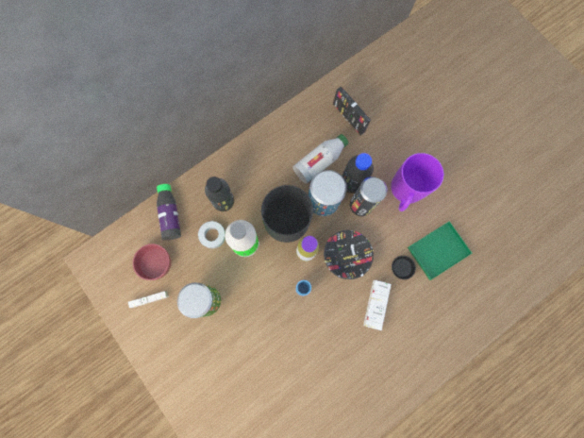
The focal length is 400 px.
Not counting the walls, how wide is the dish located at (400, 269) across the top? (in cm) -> 5.0
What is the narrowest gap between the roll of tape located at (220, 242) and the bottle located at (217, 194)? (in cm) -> 2.9
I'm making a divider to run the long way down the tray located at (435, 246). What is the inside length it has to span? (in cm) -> 10.8
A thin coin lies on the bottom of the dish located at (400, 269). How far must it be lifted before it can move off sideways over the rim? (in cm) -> 1.0
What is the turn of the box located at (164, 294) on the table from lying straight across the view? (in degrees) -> 17
